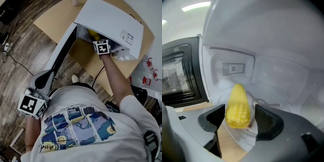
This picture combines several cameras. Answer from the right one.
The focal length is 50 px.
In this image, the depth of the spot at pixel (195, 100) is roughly 0.127 m.
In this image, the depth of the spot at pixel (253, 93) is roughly 0.218 m.
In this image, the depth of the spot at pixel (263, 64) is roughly 0.262 m.
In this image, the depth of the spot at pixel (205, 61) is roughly 0.103 m.
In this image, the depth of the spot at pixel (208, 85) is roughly 0.135 m.
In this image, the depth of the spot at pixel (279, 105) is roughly 0.158 m.
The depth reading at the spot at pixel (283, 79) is 0.204 m.
